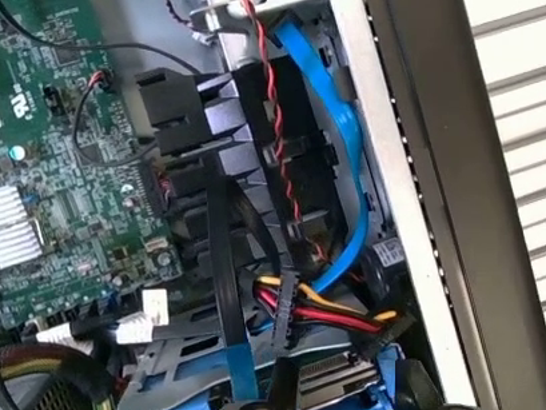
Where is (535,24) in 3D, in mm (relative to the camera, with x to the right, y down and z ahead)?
(184, -126, 358)

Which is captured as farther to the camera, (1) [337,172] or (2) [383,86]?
(1) [337,172]

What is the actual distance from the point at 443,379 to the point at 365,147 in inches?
3.54

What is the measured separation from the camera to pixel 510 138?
1.204 ft

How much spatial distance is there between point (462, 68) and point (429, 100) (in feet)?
0.054

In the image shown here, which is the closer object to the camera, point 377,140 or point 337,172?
point 377,140

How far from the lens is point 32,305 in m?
0.326

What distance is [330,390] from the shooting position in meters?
0.203

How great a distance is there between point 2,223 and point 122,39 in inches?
5.10

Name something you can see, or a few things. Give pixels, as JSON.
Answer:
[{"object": "cables", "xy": [331, 309]}]

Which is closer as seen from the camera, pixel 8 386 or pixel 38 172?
pixel 8 386

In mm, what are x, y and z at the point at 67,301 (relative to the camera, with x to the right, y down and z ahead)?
(-125, 59, 328)

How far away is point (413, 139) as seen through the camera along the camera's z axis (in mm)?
179

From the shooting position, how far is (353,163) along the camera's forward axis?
0.189m

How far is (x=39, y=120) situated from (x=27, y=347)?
13.4 centimetres

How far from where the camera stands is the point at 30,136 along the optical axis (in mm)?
319

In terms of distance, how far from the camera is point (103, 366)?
272mm

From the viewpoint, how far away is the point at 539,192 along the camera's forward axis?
37.1 centimetres
